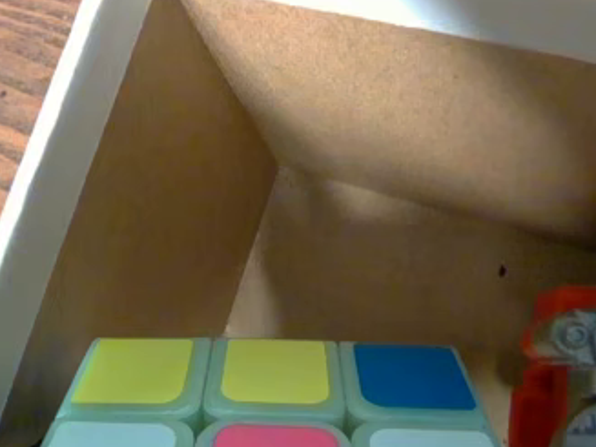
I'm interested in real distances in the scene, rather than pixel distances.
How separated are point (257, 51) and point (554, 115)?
0.049m

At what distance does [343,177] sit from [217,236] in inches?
1.68

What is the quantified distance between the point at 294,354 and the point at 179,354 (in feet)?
0.056

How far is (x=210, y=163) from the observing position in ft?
0.401

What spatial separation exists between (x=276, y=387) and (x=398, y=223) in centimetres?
9.0

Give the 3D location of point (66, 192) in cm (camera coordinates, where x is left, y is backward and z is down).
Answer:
(3.1, -7.8, -0.4)

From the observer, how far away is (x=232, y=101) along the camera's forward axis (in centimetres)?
12.5

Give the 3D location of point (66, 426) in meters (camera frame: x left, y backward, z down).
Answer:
(0.030, -0.075, 0.027)

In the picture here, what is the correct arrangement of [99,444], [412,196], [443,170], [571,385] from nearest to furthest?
[99,444]
[571,385]
[443,170]
[412,196]

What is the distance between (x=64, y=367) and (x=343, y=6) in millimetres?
67

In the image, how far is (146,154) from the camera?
96 millimetres

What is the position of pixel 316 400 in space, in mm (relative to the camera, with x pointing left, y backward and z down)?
(-2, -80, 24)

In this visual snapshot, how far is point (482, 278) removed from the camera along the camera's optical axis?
0.515 ft

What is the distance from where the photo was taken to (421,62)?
9.1 cm

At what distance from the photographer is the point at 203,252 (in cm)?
13.3

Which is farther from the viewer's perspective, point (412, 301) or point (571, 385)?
point (412, 301)

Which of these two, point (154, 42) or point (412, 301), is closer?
point (154, 42)

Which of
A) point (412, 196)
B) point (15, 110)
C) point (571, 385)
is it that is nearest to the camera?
point (571, 385)

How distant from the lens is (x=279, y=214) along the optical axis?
0.555 ft

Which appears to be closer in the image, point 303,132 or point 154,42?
point 154,42

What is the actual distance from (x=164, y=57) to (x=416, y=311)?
0.317ft

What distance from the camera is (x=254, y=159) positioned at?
148 mm

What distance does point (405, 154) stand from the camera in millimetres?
129
